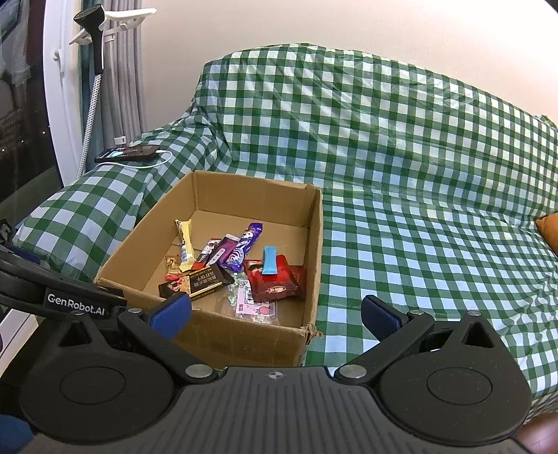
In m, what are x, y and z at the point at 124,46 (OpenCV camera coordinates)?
(-0.618, -0.760, 0.719)

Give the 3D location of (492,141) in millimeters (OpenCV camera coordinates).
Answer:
(729, -312, 612)

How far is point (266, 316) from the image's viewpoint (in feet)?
1.193

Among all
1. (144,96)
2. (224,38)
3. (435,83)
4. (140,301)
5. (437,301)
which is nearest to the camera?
(140,301)

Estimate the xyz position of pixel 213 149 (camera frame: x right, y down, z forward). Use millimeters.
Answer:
(-190, -254, 744)

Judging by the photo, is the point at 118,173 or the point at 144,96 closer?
the point at 118,173

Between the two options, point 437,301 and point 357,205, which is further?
point 357,205

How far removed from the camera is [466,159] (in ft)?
2.170

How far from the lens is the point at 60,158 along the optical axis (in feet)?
2.750

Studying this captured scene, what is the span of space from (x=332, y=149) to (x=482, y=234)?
1.801ft

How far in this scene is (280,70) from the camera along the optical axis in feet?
2.247

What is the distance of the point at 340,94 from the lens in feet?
2.233

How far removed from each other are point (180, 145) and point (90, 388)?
684 mm

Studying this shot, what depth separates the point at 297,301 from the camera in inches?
15.81

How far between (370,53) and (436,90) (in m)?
0.264

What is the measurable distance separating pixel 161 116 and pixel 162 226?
2.700 ft

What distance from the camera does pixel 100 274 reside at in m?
0.283

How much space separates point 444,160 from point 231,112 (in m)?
0.698

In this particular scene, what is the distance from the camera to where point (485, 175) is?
25.93 inches

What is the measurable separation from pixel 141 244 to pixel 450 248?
700mm

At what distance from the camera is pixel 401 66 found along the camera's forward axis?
613 mm

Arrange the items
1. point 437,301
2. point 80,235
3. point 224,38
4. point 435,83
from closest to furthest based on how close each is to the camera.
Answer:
point 80,235
point 437,301
point 435,83
point 224,38

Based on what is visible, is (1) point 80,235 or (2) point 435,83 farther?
(2) point 435,83
